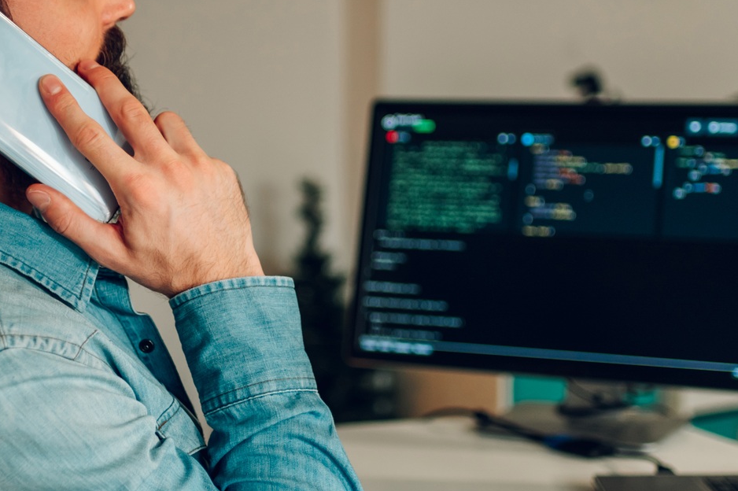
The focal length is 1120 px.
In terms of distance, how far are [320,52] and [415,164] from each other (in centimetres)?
186

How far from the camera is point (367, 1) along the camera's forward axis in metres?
3.16

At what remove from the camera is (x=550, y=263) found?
143 cm

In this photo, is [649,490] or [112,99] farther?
[649,490]

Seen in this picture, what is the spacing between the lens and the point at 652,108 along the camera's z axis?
1.39m

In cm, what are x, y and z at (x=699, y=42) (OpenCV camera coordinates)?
(106, -65, 361)

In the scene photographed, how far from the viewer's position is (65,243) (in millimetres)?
858

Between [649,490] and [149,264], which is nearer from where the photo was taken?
[149,264]

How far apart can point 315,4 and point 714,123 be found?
2037mm

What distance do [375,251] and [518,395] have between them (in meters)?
1.31

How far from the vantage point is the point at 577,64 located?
3.42 meters

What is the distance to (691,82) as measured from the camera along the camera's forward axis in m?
3.61

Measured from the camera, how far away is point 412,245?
1480mm

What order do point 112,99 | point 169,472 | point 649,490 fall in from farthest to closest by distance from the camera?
1. point 649,490
2. point 112,99
3. point 169,472

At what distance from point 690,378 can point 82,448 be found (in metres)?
0.88

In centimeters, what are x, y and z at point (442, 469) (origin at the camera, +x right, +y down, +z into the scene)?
(9, 27, 135)

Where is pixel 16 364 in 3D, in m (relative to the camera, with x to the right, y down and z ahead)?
(-0.22, 0.07, 0.71)

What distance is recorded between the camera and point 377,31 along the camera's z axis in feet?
10.2

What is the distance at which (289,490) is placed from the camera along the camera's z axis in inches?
30.8

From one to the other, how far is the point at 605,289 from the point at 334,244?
6.43 ft

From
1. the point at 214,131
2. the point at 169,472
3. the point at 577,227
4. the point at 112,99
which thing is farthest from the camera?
the point at 214,131

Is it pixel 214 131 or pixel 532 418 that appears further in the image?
pixel 214 131

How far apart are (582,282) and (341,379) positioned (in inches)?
65.2
